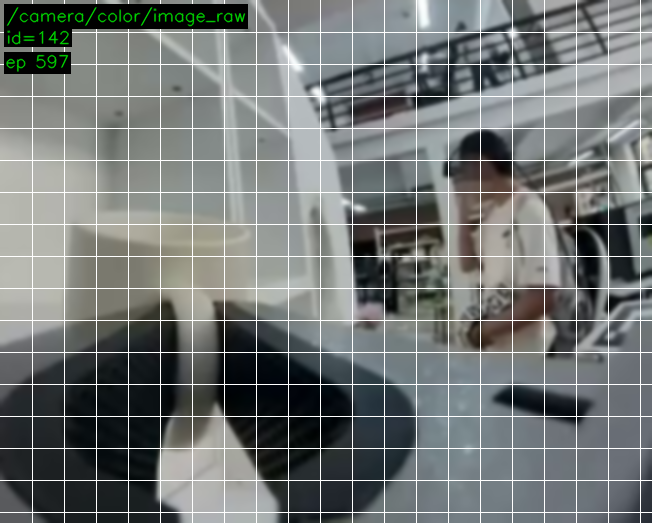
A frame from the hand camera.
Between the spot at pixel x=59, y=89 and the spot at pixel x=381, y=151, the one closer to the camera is the spot at pixel x=59, y=89.
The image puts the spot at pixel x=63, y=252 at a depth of 37 cm.
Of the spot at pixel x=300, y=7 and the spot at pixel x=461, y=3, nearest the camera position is the spot at pixel x=300, y=7.
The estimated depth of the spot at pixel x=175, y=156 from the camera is 42 cm.
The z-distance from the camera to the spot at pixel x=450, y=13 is 520 cm.
